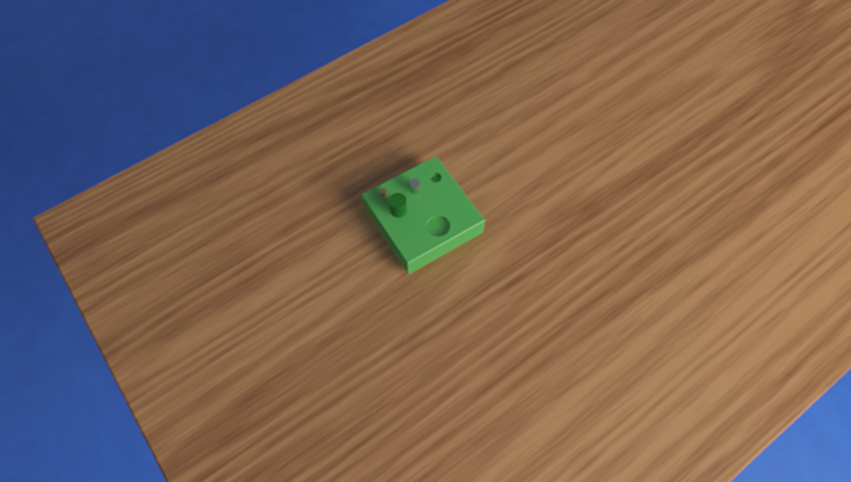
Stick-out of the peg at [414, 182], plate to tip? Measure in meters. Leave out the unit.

0.011

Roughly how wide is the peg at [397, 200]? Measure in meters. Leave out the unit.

0.014

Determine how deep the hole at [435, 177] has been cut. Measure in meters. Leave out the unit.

0.005

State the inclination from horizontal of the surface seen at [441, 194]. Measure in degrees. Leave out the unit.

0

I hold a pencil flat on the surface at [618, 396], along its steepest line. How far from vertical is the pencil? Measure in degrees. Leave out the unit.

90

